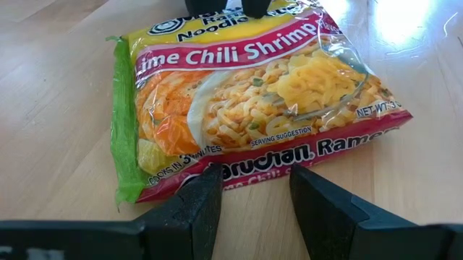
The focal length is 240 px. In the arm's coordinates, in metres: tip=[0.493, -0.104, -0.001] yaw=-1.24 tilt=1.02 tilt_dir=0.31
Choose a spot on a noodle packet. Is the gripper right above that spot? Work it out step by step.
Noodle packet: at (251, 94)
Where the gripper would land: (255, 173)
Gap right in the image ≈ -0.004 m
Gap up in the image ≈ 0.022 m
Image right, in the arm's axes = (cos(yaw), sin(yaw)) = (cos(-1.24), sin(-1.24)) = (0.325, -0.946)
Image up, in the arm's axes = (-sin(yaw), cos(yaw)) = (0.946, 0.325)
Move = gap right × image right + gap up × image up = -0.004 × (0.325, -0.946) + 0.022 × (0.946, 0.325) = (0.020, 0.011) m
New position = tip + move = (0.493, -0.104) + (0.020, 0.011) = (0.513, -0.093) m
Length of the move = √(0.020² + 0.011²) = 0.023 m
Lined up (within 0.02 m)? 0.023 ≥ 0.02, so no
